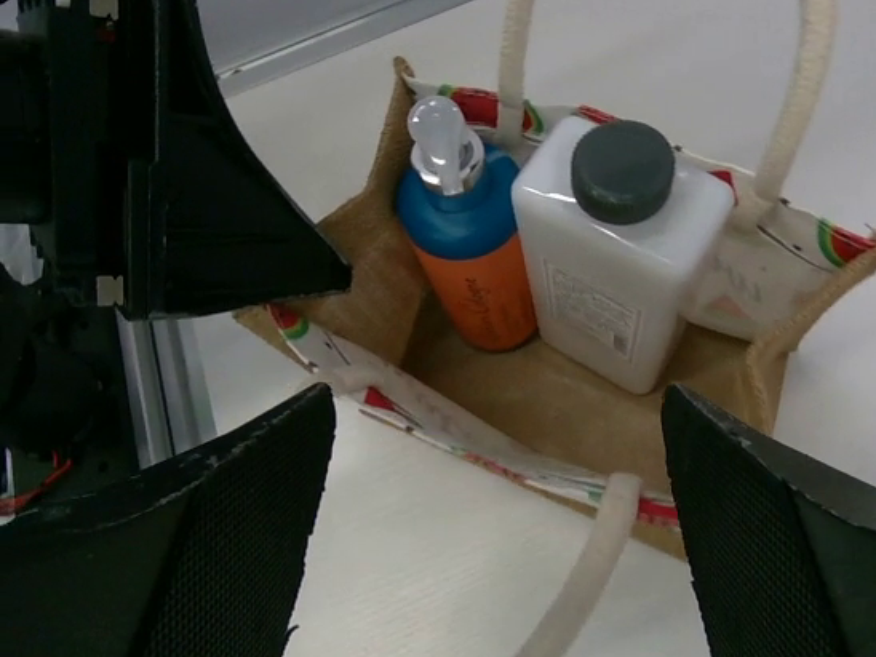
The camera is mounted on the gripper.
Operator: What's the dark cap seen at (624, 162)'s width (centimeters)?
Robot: 3.4 cm
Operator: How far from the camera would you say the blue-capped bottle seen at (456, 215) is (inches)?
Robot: 10.1 in
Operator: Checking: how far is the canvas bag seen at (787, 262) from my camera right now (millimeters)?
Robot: 257 mm
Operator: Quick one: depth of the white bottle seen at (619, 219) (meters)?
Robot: 0.216 m
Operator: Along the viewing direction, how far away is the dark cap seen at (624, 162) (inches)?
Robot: 8.3 in
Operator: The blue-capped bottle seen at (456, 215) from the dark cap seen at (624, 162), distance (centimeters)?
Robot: 7.5 cm
